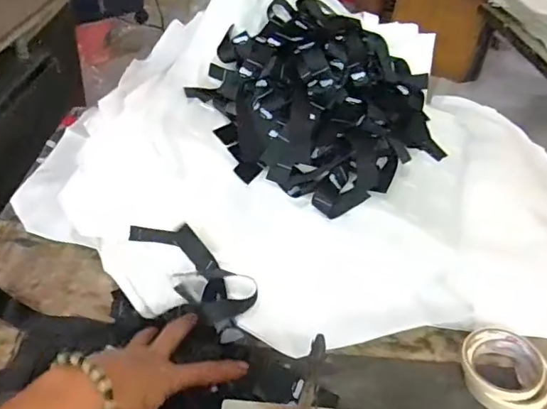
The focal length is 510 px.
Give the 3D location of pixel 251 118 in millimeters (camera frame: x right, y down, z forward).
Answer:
(-28, -108, 640)

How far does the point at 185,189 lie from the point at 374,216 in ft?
0.749

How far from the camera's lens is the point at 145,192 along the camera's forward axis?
0.605 metres

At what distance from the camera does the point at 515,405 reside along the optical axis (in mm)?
534

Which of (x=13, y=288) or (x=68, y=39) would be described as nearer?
(x=13, y=288)

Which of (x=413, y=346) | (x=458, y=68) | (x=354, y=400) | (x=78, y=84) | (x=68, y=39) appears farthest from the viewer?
(x=458, y=68)

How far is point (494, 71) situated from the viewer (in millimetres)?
1886

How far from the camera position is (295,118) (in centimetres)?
64.0

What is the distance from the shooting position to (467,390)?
21.93 inches

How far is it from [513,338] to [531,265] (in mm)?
124

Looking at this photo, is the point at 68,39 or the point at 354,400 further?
the point at 68,39

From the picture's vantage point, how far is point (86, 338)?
1.887 ft

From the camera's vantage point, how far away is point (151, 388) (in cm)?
43.4

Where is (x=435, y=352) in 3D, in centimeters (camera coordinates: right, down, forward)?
(19.0, 17.3, 60.0)

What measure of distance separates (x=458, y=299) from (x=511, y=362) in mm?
93

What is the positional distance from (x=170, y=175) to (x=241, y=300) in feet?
0.545

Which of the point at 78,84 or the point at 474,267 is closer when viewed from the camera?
the point at 474,267

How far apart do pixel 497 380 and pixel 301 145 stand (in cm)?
36.2

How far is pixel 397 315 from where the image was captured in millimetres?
595

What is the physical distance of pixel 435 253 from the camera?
0.625 meters

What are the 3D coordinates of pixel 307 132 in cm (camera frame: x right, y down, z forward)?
(4.3, -9.0, 63.7)

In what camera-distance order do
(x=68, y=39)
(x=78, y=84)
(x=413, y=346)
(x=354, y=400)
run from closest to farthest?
(x=354, y=400) → (x=413, y=346) → (x=68, y=39) → (x=78, y=84)

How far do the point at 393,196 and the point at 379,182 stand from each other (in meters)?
0.025
